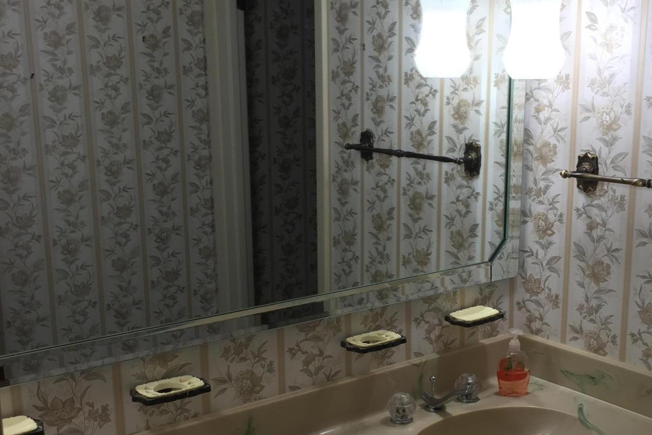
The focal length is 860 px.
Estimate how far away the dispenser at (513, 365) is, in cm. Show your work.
Opposite edges: (513, 333), (513, 397)
Physical span ≈ 15.0 cm
Span in the image = 397 - 333 = 64 px
Distance from the camera = focal length × physical span / span in the image = 860 × 15.0 / 64 = 201.6 cm
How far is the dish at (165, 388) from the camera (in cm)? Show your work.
Opposite edges: (131, 398), (208, 383)
Physical span ≈ 14.5 cm
Span in the image = √((208 - 131)² + (398 - 383)²) = 78 px
Distance from the camera = focal length × physical span / span in the image = 860 × 14.5 / 78 = 159.9 cm
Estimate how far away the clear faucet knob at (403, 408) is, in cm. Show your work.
Opposite edges: (401, 392), (401, 425)
Physical span ≈ 7.2 cm
Span in the image = 425 - 392 = 33 px
Distance from the camera = focal length × physical span / span in the image = 860 × 7.2 / 33 = 187.6 cm
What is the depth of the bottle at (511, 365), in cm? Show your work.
Opposite edges: (513, 334), (513, 397)
Physical span ≈ 14.9 cm
Span in the image = 397 - 334 = 63 px
Distance from the camera = focal length × physical span / span in the image = 860 × 14.9 / 63 = 203.4 cm
